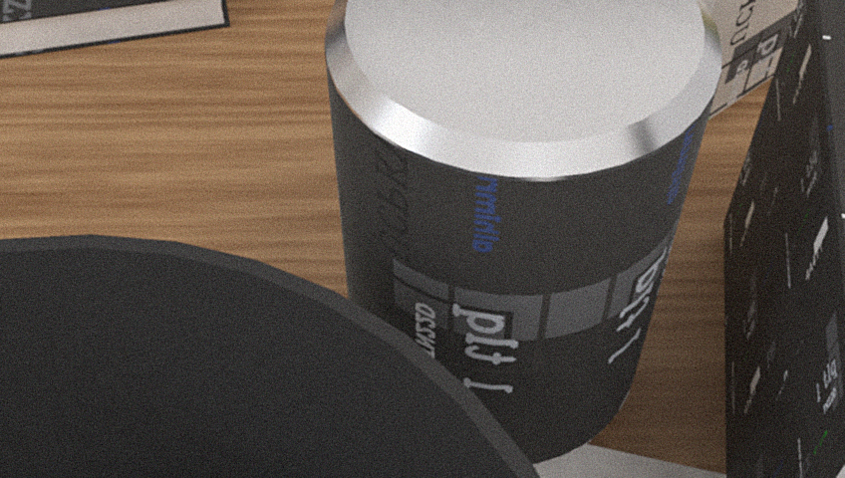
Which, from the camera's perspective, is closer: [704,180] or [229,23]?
[704,180]

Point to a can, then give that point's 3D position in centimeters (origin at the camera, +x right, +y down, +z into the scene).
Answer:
[519, 187], at (1.6, -0.9, 17.3)

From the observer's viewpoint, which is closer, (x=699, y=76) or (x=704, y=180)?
(x=699, y=76)

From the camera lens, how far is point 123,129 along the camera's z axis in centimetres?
33.3

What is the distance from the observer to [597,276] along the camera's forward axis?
19.6cm

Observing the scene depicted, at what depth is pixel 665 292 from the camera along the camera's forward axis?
29.1cm

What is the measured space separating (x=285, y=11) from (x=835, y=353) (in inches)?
9.85

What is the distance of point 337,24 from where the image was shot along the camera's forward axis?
0.19 metres

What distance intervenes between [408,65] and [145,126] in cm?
17.4

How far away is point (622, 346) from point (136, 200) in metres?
0.16

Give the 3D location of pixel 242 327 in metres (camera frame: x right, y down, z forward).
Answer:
(-0.032, 0.016, 0.185)

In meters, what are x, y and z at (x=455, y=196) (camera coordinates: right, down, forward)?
(0.006, -0.007, 0.178)

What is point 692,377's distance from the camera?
273 mm

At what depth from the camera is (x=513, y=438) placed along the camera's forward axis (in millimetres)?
238

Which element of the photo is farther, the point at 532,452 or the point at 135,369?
the point at 532,452

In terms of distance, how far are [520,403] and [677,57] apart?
0.08 meters

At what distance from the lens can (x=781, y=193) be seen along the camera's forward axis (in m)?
0.23

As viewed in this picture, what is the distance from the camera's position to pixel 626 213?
18.5 cm
